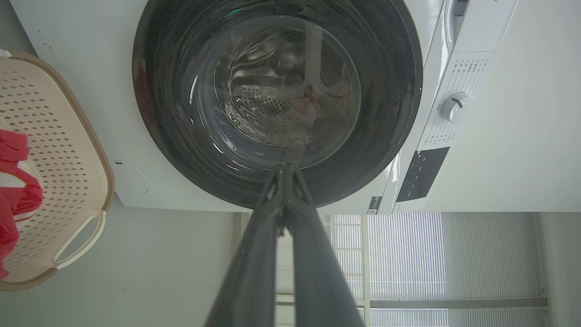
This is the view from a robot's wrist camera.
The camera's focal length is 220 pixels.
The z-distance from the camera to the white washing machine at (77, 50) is 0.39 m.
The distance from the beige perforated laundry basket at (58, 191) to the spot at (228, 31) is 0.46 m.
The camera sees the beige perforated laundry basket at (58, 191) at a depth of 0.43 m.
